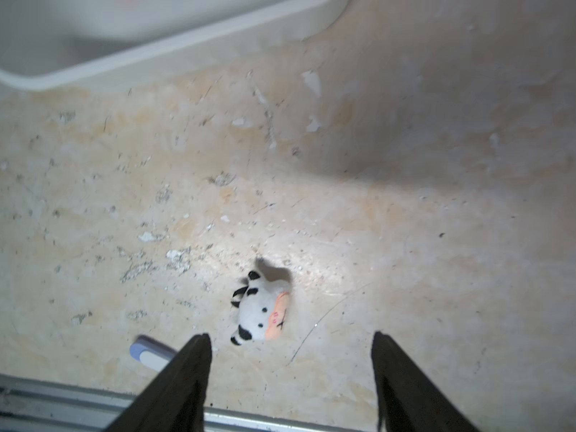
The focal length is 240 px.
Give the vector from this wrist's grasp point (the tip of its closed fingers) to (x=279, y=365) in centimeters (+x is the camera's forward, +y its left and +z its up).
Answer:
(14.1, 0.6, -8.6)

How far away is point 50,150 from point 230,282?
0.624ft

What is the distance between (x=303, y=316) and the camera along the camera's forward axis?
225mm

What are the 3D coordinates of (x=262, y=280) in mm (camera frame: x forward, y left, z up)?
(204, 21, -51)

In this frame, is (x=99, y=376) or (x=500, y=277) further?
(x=99, y=376)

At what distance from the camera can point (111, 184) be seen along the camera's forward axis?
20.7 cm

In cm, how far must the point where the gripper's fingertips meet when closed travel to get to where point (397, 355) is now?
4.2

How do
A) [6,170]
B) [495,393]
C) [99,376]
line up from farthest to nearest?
1. [99,376]
2. [495,393]
3. [6,170]

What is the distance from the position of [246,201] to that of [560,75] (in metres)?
0.244

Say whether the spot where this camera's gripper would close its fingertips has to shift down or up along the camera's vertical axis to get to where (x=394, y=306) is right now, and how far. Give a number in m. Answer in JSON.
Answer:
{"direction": "down", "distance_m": 0.025}

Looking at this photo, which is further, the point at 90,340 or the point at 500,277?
the point at 90,340

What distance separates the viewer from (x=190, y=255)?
217 millimetres

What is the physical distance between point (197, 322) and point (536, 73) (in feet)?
1.083

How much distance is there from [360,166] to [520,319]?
0.611 feet

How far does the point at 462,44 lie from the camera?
17.5cm

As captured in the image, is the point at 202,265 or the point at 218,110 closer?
the point at 218,110

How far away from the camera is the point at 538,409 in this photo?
0.233m

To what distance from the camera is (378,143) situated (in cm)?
19.1

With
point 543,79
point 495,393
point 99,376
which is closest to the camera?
point 543,79

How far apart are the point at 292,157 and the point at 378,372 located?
146 mm

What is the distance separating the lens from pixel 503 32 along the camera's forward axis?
6.78 inches

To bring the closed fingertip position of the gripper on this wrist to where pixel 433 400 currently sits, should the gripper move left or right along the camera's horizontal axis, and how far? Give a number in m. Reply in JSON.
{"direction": "right", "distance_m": 0.041}

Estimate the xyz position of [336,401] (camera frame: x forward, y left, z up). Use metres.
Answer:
(0.242, -0.047, -0.169)

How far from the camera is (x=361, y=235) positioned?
0.678ft

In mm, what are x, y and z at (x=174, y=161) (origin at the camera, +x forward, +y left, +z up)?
(200, 96, 43)

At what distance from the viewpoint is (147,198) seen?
208 mm

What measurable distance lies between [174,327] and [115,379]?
3.76 inches
